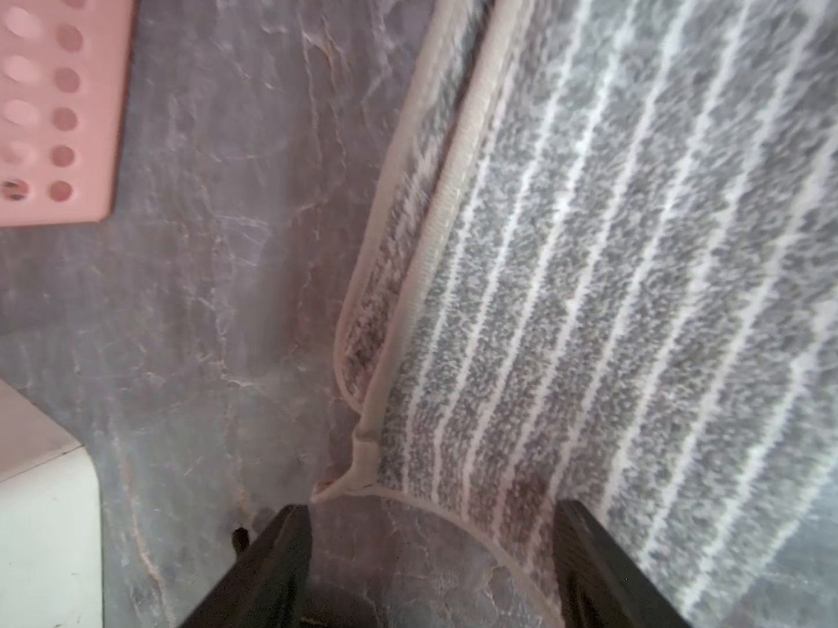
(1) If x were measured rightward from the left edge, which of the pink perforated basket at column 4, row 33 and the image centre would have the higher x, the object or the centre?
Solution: the centre
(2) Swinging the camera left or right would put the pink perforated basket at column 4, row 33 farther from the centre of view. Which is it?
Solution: right
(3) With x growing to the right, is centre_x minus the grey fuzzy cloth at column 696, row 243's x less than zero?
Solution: yes
